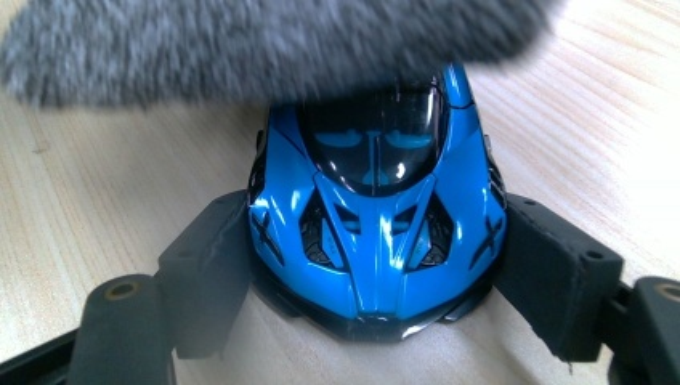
From the lens, the point at <188, 114> is about 0.136m away.
The distance from the point at <175, 72> to the point at <188, 114> is 0.074m.
The point at <255, 202> has a depth from the camera of 0.076m.
The camera is separated from the point at <230, 361> by 0.093m.
The camera sees the point at <175, 72> at a depth of 0.068m.
The distance between the lens and the point at <287, 299> is 0.076m.
In this image, the depth of the point at <249, 132> is roughly 0.132m.
